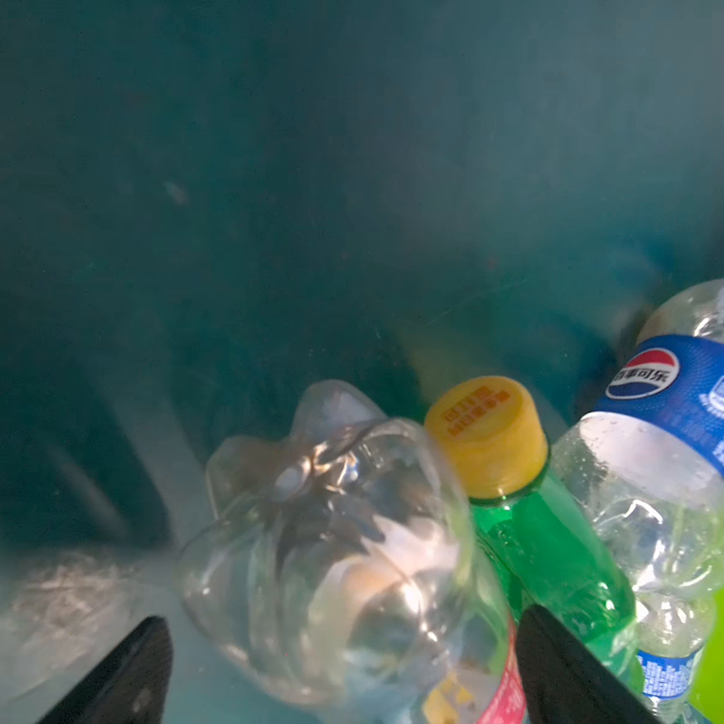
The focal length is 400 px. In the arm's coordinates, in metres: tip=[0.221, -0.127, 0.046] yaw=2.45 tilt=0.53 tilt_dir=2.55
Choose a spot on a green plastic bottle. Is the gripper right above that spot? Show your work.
Green plastic bottle: at (557, 566)
Where the gripper would land: (334, 628)
Error right in the image ≈ 0.064 m
Error up in the image ≈ -0.004 m
Image right, in the arm's axes = (cos(yaw), sin(yaw)) = (cos(2.45), sin(2.45)) = (-0.770, 0.638)
Image up, in the arm's axes = (-sin(yaw), cos(yaw)) = (-0.638, -0.770)
Move = error right × image right + error up × image up = 0.064 × (-0.770, 0.638) + (-0.004) × (-0.638, -0.770) = (-0.047, 0.044) m
New position = tip + move = (0.221, -0.127) + (-0.047, 0.044) = (0.174, -0.083) m
Distance to move = √((-0.047)² + 0.044²) = 0.064 m
Lined up (within 0.02 m)? 0.064 ≥ 0.02, so no
